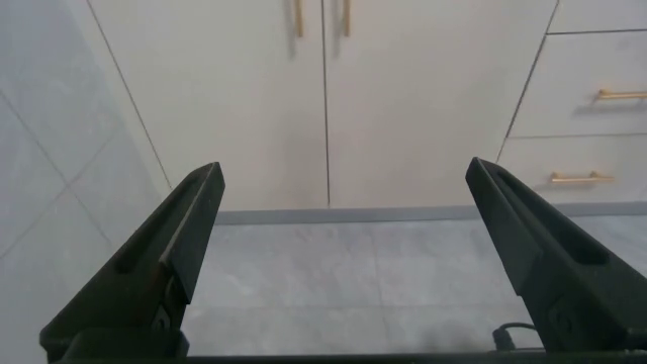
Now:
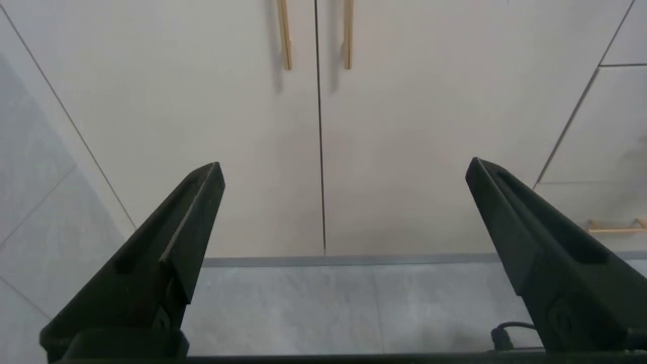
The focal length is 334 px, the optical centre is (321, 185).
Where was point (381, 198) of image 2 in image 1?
[376, 151]
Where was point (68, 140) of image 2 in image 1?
[120, 99]
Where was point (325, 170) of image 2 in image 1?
[328, 124]
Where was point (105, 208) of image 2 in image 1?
[144, 162]
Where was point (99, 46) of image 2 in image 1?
[153, 18]
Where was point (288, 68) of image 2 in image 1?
[300, 35]
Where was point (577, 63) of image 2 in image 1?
[528, 30]
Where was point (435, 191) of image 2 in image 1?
[420, 144]
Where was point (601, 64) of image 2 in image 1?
[547, 32]
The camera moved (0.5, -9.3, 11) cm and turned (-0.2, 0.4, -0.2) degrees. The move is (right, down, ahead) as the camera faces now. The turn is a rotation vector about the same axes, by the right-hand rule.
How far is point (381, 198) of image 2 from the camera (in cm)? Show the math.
Same point in image 1: (376, 151)
Lens distortion: small
Without the rotation = (376, 151) rotated by (0.2, -0.4, 0.2) degrees = (374, 150)
Shift in y = 150 - 198 = -48 px
Pixels from centre = 150 - 185 = -35 px
Depth = (focal length · move down - pixels from centre · move ahead) / shift = (334 · (-9.3) - (-35) · 11) / (-48) = (-3106.2 - (-385)) / (-48) = -2721.2 / (-48) = 56.7 cm
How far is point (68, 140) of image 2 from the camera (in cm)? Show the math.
Same point in image 1: (120, 99)
Lens distortion: small
Without the rotation = (120, 99) rotated by (0.2, -0.4, 0.2) degrees = (117, 97)
Shift in x = 117 - 68 = 49 px
Pixels from centre = 117 - 321 = -204 px
Depth = (focal length · move right - pixels from centre · move ahead) / shift = (334 · 0.5 - (-204) · 11) / 49 = (167 - (-2244)) / 49 = 2411 / 49 = 49.2 cm
